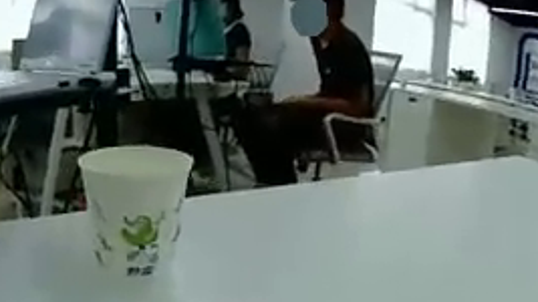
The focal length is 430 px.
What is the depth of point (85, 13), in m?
0.49
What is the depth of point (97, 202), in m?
0.25
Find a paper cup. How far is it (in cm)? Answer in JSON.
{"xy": [136, 186], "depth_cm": 24.0}
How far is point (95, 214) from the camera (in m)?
0.26
